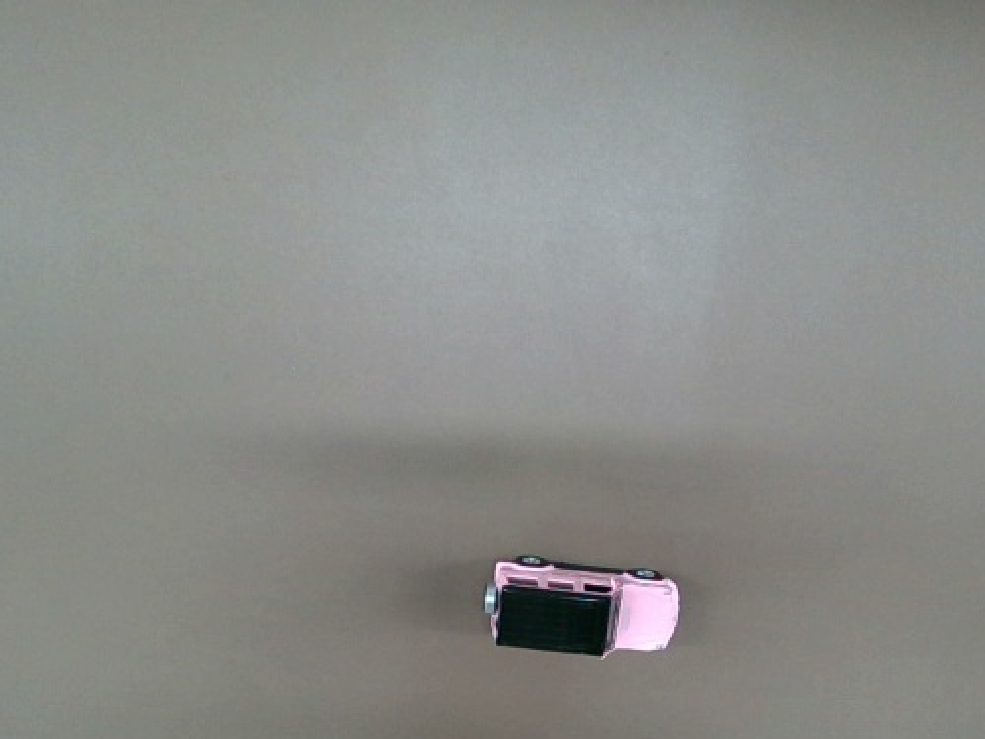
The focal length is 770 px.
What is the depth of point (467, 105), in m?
0.467
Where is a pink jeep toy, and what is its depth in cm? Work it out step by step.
Pixel: (544, 605)
Endpoints: (576, 654), (585, 565)
Apparent size = √((585 - 576)² + (654 - 565)²) = 89 px
Actual size ≈ 5.9 cm
Depth = focal length × actual size / apparent size = 770 × 5.9 / 89 = 51.0 cm
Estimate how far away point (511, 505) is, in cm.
52.4
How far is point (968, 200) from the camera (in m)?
0.473
